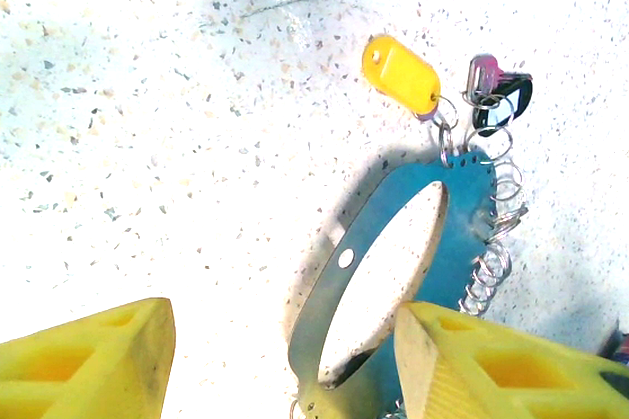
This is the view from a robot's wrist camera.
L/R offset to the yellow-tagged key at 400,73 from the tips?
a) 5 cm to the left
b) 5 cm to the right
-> b) 5 cm to the right
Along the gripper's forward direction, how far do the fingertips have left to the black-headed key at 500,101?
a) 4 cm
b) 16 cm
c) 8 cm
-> b) 16 cm
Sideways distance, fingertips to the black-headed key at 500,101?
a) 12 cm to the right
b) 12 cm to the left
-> a) 12 cm to the right
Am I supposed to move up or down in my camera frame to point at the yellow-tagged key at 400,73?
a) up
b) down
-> a) up
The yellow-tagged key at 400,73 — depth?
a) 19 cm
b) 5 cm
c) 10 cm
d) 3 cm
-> a) 19 cm
